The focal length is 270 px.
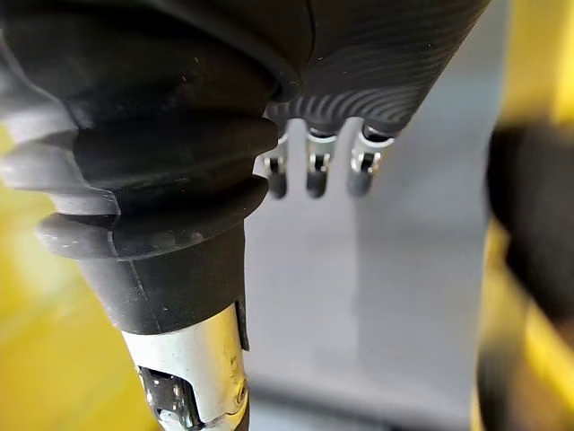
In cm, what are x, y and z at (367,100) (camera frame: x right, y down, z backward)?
(3.1, -4.5, -9.8)

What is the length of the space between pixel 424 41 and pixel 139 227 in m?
0.084

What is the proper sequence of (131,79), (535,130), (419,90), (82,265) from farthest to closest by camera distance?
(535,130), (419,90), (82,265), (131,79)

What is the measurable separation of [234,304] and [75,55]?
2.69 inches

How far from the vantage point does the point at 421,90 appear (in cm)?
9.2

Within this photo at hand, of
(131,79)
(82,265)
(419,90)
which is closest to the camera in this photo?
(131,79)

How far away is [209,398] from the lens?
8.6 cm

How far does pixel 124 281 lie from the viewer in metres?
0.067

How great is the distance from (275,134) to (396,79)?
4.2 cm

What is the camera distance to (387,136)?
14.5cm

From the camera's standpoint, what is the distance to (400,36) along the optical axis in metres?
0.069

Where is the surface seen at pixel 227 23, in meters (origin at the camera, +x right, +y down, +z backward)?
(-0.009, -0.035, -0.047)

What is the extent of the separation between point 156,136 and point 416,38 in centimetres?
6.9

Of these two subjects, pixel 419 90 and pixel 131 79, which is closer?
pixel 131 79

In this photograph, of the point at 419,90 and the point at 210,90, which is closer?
the point at 210,90

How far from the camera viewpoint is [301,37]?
0.199ft

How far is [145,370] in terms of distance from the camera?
0.080m

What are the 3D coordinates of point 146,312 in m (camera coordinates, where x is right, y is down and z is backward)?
(-0.036, 0.023, -0.072)

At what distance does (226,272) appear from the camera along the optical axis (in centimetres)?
7.6

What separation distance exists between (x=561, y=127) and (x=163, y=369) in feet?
0.923

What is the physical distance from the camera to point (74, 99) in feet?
0.144

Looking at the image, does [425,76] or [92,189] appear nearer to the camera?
[92,189]

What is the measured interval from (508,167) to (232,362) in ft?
0.762
